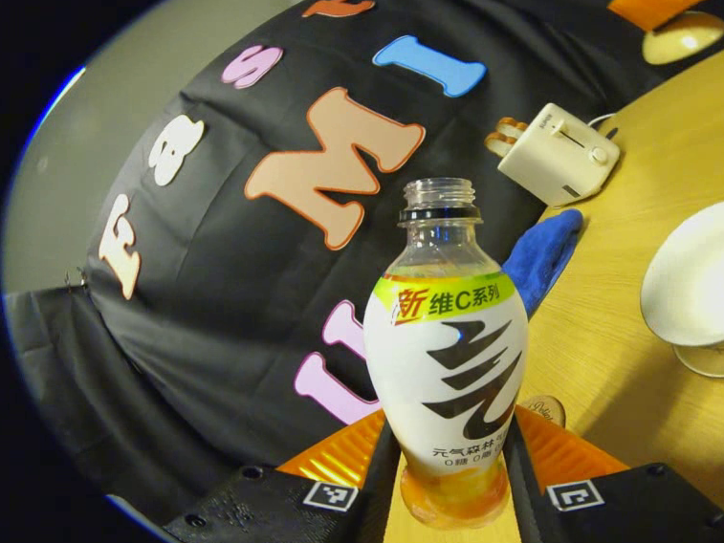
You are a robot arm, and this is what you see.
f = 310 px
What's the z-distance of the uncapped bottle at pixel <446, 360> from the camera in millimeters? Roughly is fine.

~77 mm

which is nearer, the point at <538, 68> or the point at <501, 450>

The point at <501, 450>

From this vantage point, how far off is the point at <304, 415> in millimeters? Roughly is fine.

~664 mm

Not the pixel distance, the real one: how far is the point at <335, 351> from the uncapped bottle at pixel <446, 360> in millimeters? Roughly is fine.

~614 mm

